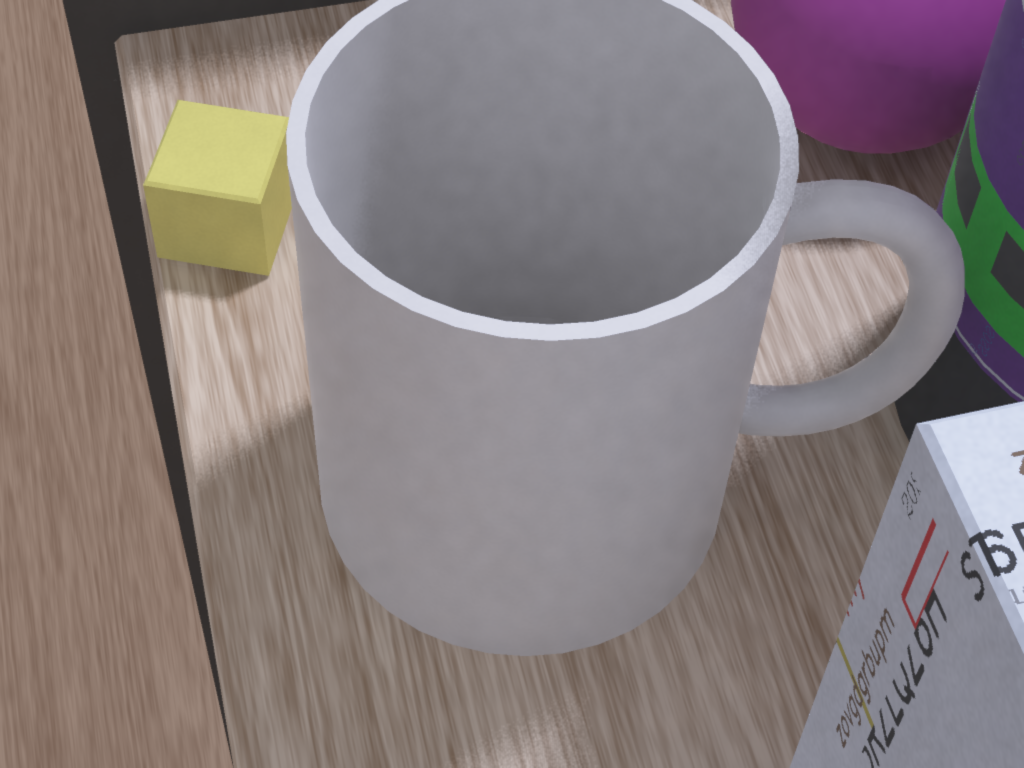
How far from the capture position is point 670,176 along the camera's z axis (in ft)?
1.14

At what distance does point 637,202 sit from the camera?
1.182 feet

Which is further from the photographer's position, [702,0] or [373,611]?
[702,0]

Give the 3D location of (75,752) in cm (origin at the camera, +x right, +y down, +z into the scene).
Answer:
(-25.8, 21.8, 109.9)

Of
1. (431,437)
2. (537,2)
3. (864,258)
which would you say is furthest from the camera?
(864,258)

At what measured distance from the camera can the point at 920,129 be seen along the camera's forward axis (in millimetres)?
404

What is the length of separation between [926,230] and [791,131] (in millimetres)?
32

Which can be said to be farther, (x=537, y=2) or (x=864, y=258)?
(x=864, y=258)

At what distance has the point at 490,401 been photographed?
0.29 metres

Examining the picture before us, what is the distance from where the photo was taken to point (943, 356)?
0.36 m

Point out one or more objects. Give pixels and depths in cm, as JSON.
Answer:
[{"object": "mug", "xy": [550, 223], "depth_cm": 37.5}]

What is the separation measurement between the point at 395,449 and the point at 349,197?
5.3 cm

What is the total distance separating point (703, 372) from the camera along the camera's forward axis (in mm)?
298

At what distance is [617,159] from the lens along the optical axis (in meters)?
0.35

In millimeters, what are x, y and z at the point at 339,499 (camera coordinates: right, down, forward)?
(-32, 22, 348)

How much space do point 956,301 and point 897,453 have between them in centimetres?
6.5

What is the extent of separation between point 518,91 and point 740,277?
3.12 inches

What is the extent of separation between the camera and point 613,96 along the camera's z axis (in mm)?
341
